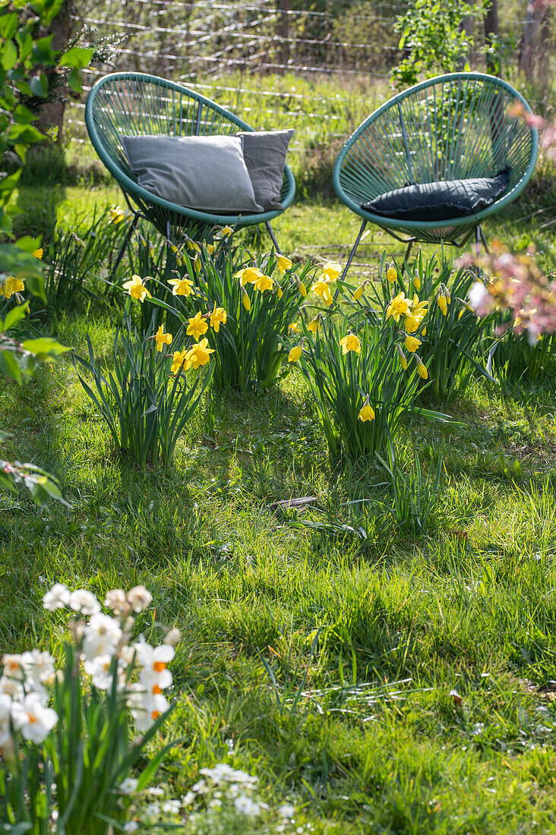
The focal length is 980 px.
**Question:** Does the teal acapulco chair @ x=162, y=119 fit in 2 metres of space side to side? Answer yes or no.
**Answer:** Yes.

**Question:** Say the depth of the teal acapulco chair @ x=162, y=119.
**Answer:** 3.81 metres.

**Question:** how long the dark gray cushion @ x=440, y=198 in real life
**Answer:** 0.48 metres.

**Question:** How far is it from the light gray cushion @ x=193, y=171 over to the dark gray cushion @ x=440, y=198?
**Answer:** 0.82 metres.

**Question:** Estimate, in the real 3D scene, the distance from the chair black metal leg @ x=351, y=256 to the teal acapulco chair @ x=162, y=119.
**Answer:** 1.05 metres.

